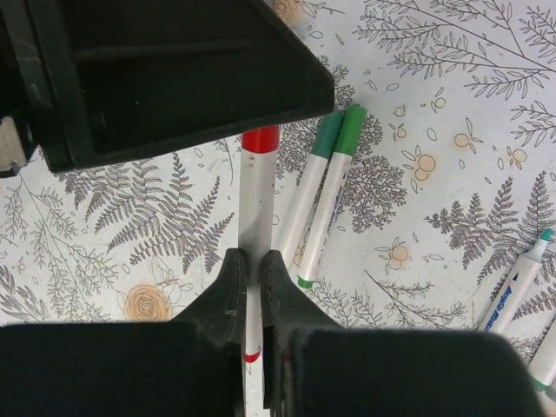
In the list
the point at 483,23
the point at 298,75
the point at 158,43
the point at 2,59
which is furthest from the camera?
the point at 483,23

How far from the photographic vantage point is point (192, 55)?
0.317ft

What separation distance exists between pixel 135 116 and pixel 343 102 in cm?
17.7

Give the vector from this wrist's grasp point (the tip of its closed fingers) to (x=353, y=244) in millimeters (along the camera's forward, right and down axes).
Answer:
(105, 58, 4)

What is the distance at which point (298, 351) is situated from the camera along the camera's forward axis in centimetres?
3.6

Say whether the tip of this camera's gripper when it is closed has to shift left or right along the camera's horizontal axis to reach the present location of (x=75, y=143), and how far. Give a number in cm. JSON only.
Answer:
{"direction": "left", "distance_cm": 3.5}

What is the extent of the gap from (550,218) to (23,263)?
1.278ft

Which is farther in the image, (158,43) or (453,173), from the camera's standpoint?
(453,173)

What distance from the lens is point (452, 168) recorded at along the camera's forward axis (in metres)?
0.238

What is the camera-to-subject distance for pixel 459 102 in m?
0.234

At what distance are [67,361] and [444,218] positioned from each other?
24.4 cm

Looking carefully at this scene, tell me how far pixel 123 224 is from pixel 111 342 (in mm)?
273

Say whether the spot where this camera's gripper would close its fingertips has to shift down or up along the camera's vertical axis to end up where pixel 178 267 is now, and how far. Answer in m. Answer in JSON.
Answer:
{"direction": "down", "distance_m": 0.024}

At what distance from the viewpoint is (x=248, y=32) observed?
0.337 feet

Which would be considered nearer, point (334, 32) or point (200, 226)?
point (334, 32)

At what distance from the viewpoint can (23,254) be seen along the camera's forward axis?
1.001ft

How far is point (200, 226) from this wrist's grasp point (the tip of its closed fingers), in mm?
133

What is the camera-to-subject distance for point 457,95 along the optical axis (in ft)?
0.767

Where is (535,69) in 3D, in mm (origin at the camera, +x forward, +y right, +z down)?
(225, 149, -81)

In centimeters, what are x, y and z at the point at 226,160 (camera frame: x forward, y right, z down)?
(26.4, -3.7, -3.4)

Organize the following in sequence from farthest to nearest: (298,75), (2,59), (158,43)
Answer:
(298,75)
(158,43)
(2,59)

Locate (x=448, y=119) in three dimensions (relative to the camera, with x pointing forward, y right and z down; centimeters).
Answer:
(23.6, 10.5, -5.5)

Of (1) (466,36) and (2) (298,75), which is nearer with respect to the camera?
(2) (298,75)

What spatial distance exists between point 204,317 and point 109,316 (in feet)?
0.838

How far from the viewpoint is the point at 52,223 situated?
0.297m

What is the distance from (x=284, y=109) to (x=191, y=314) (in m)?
0.067

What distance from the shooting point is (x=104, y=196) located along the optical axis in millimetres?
285
